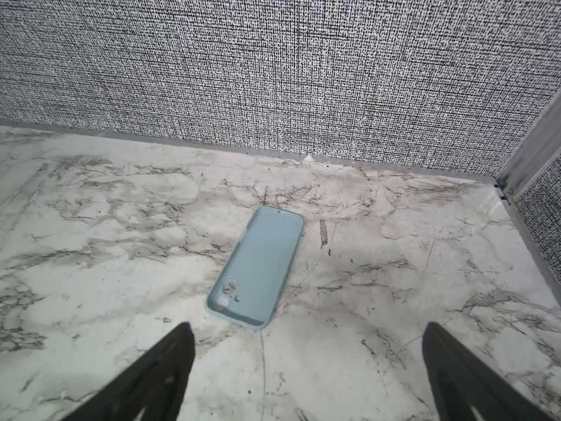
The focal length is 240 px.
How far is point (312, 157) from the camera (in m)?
0.444
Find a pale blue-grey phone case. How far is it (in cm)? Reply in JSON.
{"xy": [243, 295], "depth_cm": 27.1}
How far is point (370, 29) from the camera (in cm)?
33.9
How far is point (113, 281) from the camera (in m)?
0.276
